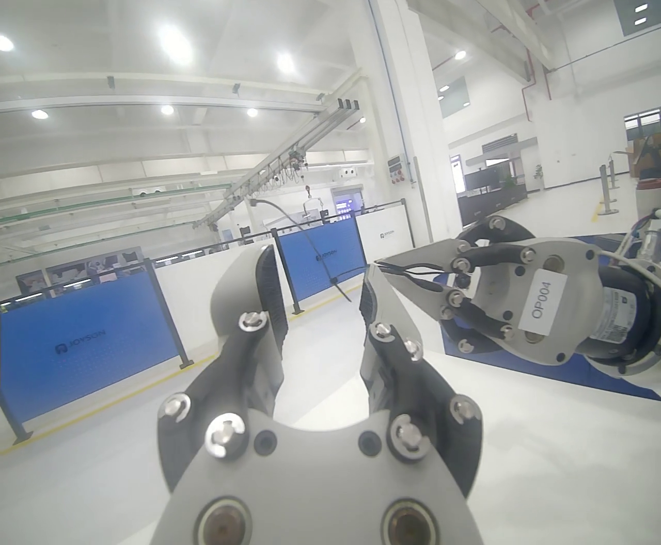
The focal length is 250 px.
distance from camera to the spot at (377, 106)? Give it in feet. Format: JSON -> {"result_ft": 13.4}
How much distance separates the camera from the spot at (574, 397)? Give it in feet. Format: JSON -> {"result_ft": 1.2}
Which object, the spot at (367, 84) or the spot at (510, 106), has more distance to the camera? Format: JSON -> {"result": "spot at (510, 106)"}
